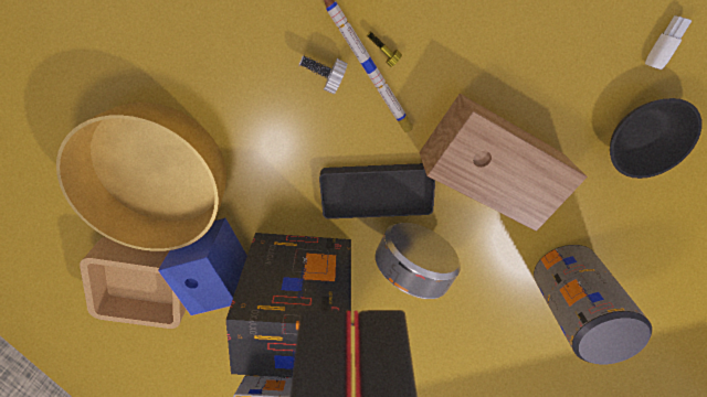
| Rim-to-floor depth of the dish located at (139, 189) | 4.4 cm |
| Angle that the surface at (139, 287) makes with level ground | 0° |
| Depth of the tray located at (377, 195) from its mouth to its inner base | 1.2 cm |
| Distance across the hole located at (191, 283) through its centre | 1.3 cm |
